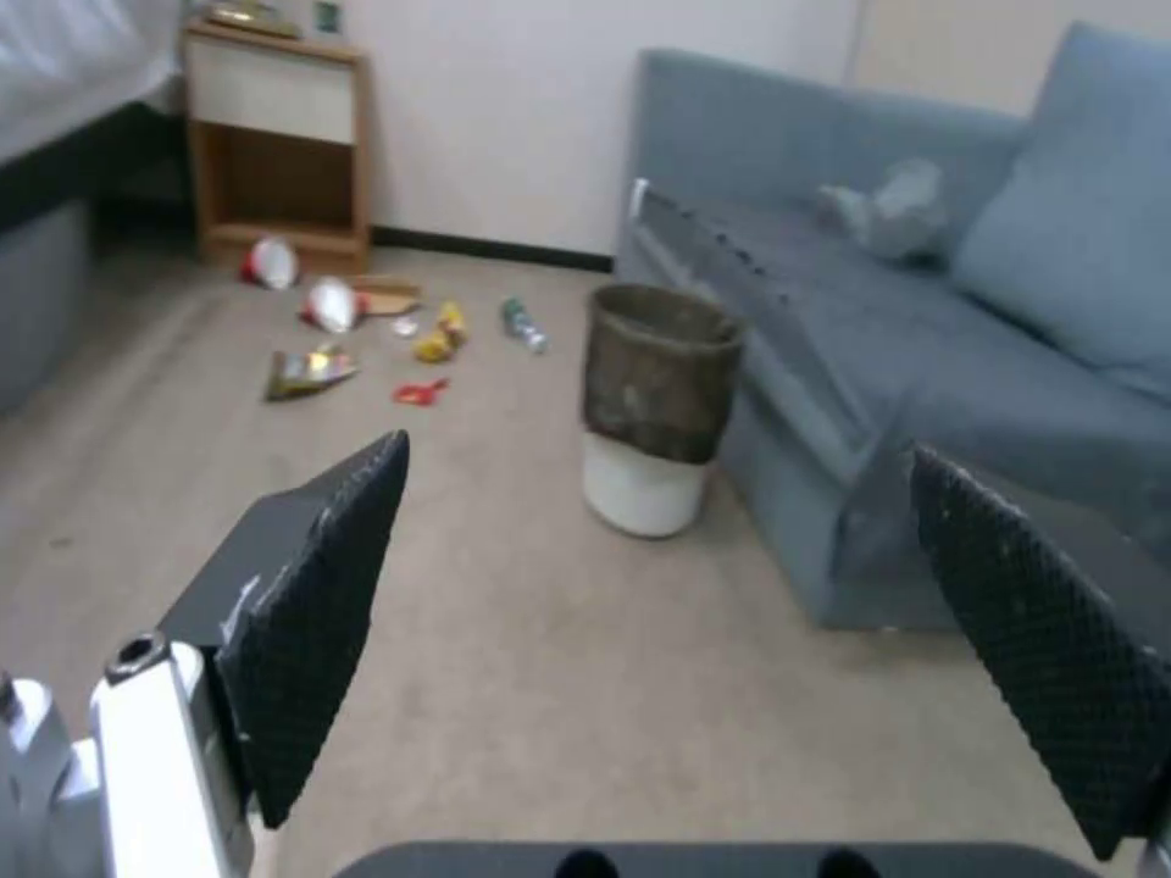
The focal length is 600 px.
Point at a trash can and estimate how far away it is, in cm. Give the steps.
Pixel: (665, 349)
Edges: (582, 405), (726, 418)
Apparent size = √((726 - 582)² + (418 - 405)²) = 145 px
True size ≈ 21.9 cm
Distance = focal length × true size / apparent size = 600 × 21.9 / 145 = 90.6 cm
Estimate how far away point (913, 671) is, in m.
0.82
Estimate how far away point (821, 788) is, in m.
0.65
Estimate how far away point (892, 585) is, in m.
0.83
